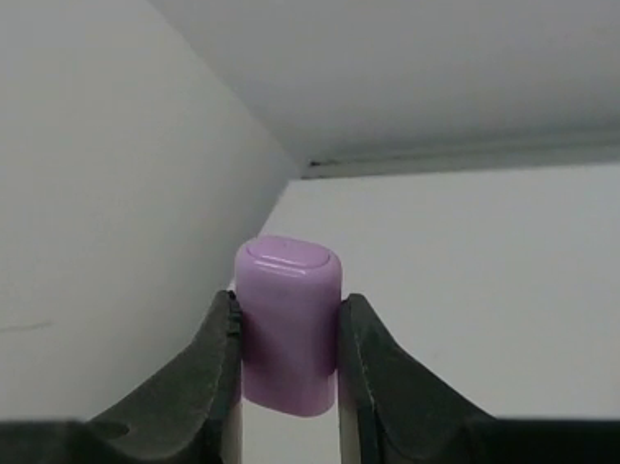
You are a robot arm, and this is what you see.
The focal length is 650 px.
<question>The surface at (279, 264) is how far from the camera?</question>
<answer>Its depth is about 13.4cm.</answer>
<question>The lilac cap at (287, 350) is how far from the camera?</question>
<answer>Its depth is about 14.2cm.</answer>
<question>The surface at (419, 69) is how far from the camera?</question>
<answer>Its depth is about 72.6cm.</answer>
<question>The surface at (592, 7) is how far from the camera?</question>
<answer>Its depth is about 55.4cm.</answer>
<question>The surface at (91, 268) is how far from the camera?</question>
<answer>Its depth is about 82.1cm.</answer>
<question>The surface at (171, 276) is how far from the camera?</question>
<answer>Its depth is about 90.0cm.</answer>
